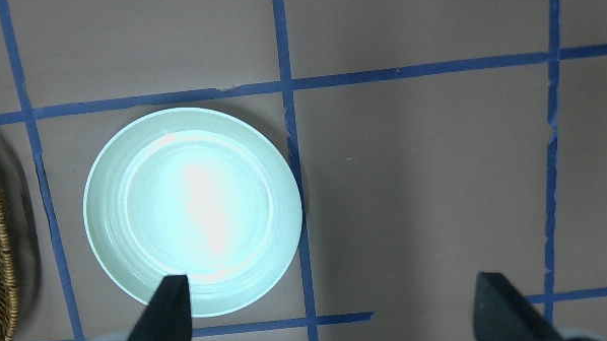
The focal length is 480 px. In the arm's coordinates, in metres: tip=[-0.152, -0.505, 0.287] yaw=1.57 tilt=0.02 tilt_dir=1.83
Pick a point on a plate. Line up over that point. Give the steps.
Plate: pixel (191, 193)
Going straight down, the gripper lands at: (312, 150)
Error right in the image ≈ -0.113 m
Error up in the image ≈ -0.038 m
Image right, in the arm's axes = (cos(yaw), sin(yaw)) = (cos(1.57), sin(1.57)) = (0.001, 1.000)
Image up, in the arm's axes = (-sin(yaw), cos(yaw)) = (-1.000, 0.001)
Move = error right × image right + error up × image up = -0.113 × (0.001, 1.000) + (-0.038) × (-1.000, 0.001) = (0.038, -0.113) m
Goal = tip + move = (-0.152, -0.505) + (0.038, -0.113) = (-0.114, -0.618) m
Length of the move = √(0.038² + (-0.113)²) = 0.119 m
Lined up already (within 0.02 m)? 0.119 ≥ 0.02, so no
